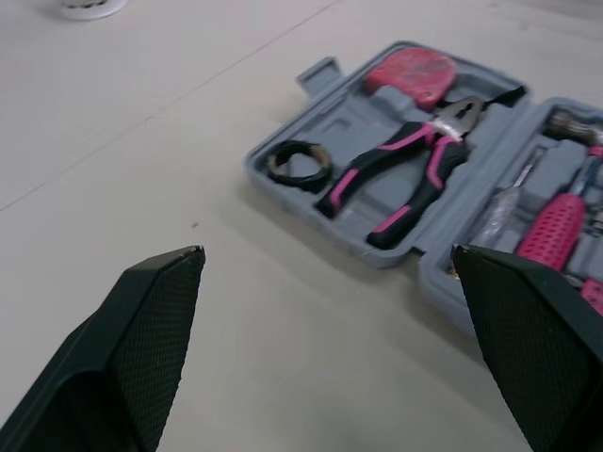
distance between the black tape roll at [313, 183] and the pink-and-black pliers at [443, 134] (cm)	9.8
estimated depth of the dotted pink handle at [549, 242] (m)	0.192
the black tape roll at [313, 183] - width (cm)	4.2
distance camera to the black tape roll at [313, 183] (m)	0.229
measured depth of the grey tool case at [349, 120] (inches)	10.7
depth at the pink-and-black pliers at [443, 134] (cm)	24.9
